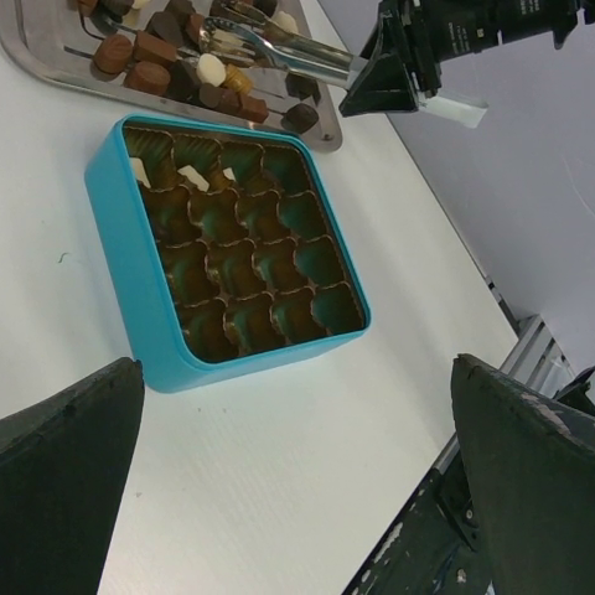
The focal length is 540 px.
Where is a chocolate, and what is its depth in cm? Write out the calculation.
Location: (149, 77)
Endpoints: (129, 72), (168, 83)
Size in pixels = √((168 − 129)² + (83 − 72)²) = 41 px
True size ≈ 3.2 cm
Depth = focal length × true size / size in pixels = 540 × 3.2 / 41 = 42.1 cm
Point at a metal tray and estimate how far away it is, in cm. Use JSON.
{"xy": [51, 37], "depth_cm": 41.0}
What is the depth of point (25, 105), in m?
0.374
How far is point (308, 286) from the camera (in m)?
0.419
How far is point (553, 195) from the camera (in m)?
0.717
